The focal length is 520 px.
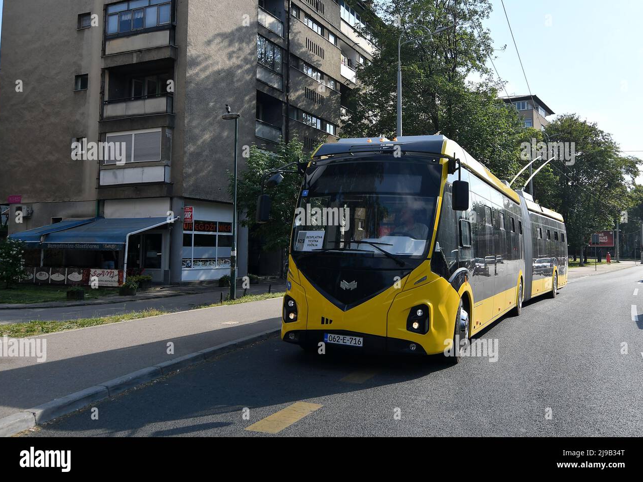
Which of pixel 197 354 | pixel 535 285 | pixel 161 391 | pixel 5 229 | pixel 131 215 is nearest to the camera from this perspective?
pixel 161 391

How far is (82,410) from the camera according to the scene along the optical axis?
5383 mm

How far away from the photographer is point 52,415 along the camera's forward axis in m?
5.09

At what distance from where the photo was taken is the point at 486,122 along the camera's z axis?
96.2 feet

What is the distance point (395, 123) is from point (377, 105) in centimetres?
172

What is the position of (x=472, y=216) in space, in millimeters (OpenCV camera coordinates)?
(2480, -402, 8512)

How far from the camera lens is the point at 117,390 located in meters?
5.96

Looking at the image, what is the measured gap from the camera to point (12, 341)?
875cm

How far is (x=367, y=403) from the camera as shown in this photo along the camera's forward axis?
5570 mm

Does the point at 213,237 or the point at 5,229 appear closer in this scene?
the point at 213,237

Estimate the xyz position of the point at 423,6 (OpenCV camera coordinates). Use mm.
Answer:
(6172, -14150, 31210)

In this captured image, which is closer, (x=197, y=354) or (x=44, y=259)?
(x=197, y=354)

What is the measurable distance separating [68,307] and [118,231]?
6817mm

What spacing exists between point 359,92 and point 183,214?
18112 millimetres

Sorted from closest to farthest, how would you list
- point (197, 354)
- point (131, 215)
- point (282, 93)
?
point (197, 354), point (131, 215), point (282, 93)

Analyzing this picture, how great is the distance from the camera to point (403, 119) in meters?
30.9

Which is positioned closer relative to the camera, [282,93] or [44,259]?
[44,259]

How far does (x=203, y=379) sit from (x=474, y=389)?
336cm

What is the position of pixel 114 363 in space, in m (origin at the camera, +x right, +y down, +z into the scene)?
(-2.83, 1.68, 7.09)

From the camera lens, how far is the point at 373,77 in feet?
111

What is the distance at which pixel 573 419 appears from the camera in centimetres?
495

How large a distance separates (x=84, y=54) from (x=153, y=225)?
11.0m

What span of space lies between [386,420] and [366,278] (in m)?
2.20
